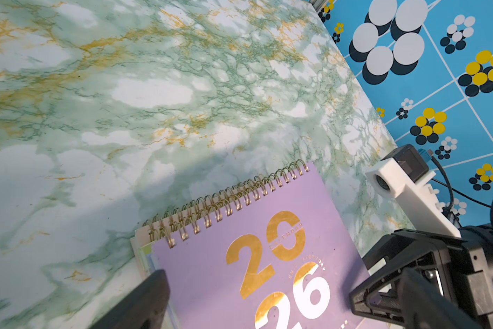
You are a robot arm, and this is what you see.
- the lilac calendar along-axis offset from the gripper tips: 5.6cm
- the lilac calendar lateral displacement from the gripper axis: Left: 1.1cm
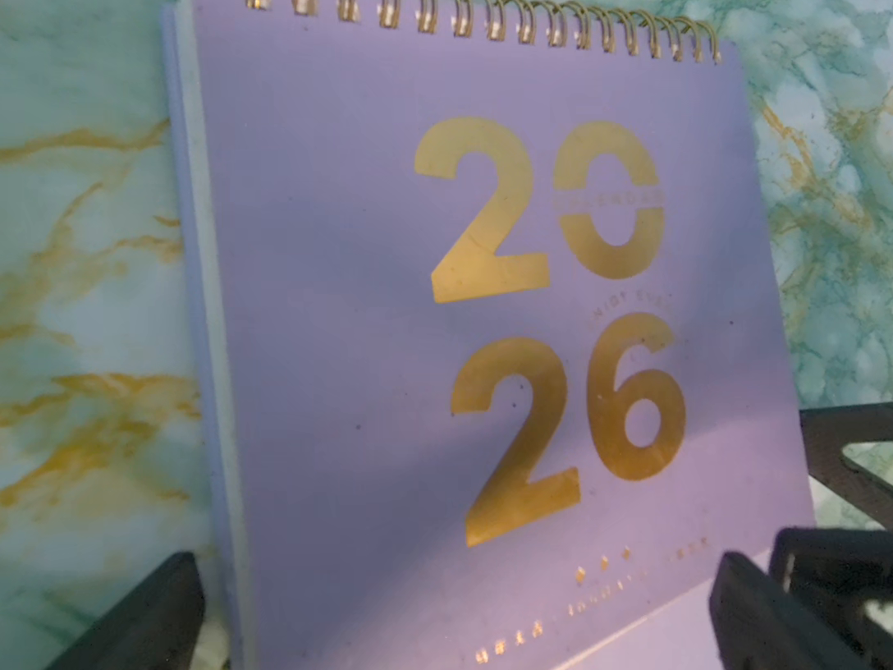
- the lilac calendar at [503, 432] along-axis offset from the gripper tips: 2.8cm
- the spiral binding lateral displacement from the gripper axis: Right: 5.5cm
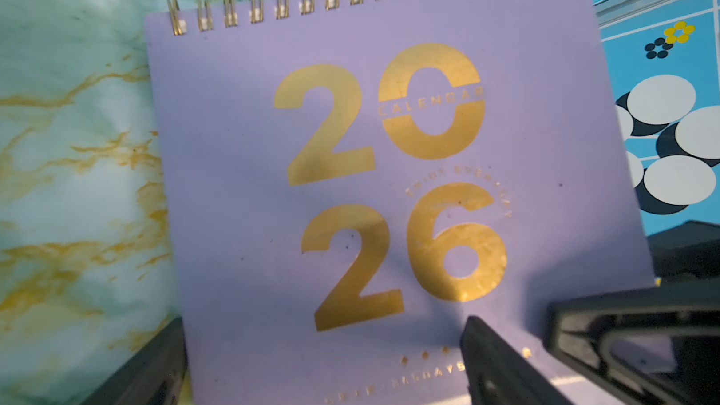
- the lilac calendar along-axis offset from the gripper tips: 2.4cm
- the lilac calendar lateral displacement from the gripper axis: Right: 2.6cm
